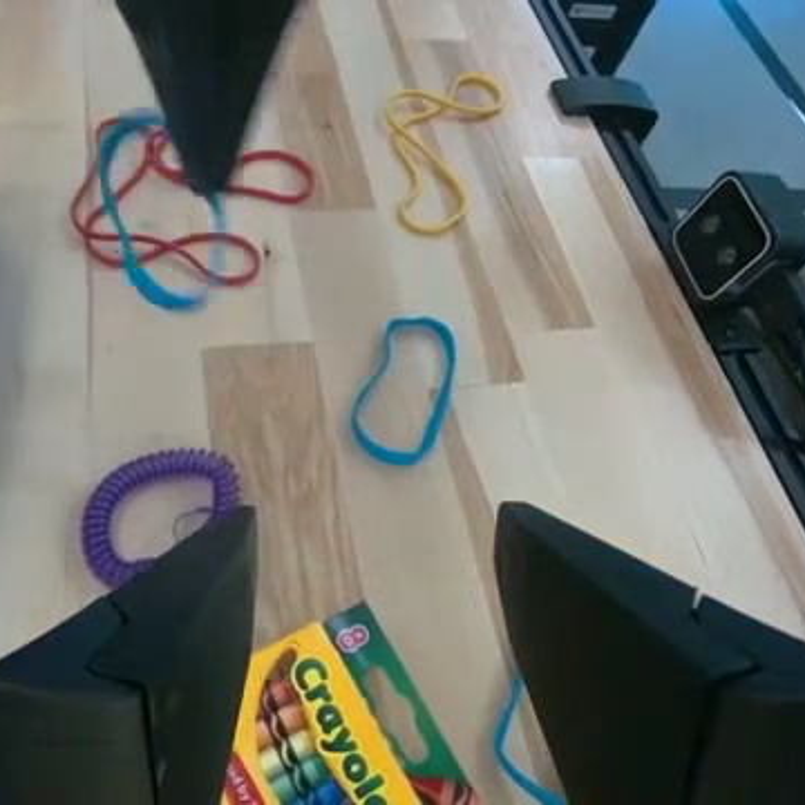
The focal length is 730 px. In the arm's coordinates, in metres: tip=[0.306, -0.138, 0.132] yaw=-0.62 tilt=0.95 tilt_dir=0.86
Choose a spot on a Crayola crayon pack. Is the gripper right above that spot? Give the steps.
Crayola crayon pack: pixel (318, 756)
Spot straight below the gripper: (298, 717)
Error right in the image ≈ 0.007 m
Error up in the image ≈ -0.011 m
Image right, in the arm's axes = (cos(yaw), sin(yaw)) = (cos(-0.62), sin(-0.62)) = (0.814, -0.581)
Image up, in the arm's axes = (-sin(yaw), cos(yaw)) = (0.581, 0.814)
Move = error right × image right + error up × image up = 0.007 × (0.814, -0.581) + (-0.011) × (0.581, 0.814) = (-0.001, -0.013) m
New position = tip + move = (0.306, -0.138) + (-0.001, -0.013) = (0.305, -0.151) m
Length of the move = √((-0.001)² + (-0.013)²) = 0.013 m
Lined up (within 0.02 m)? 0.013 < 0.02, so yes
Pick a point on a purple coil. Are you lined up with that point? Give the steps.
Purple coil: pixel (168, 466)
Spot straight below the gripper: (298, 717)
Error right in the image ≈ -0.048 m
Error up in the image ≈ 0.084 m
Image right, in the arm's axes = (cos(yaw), sin(yaw)) = (cos(-0.62), sin(-0.62)) = (0.814, -0.581)
Image up, in the arm's axes = (-sin(yaw), cos(yaw)) = (0.581, 0.814)
Move = error right × image right + error up × image up = -0.048 × (0.814, -0.581) + 0.084 × (0.581, 0.814) = (0.010, 0.096) m
New position = tip + move = (0.306, -0.138) + (0.010, 0.096) = (0.316, -0.042) m
Length of the move = √(0.010² + 0.096²) = 0.097 m
Lined up (within 0.02 m)? 0.097 ≥ 0.02, so no
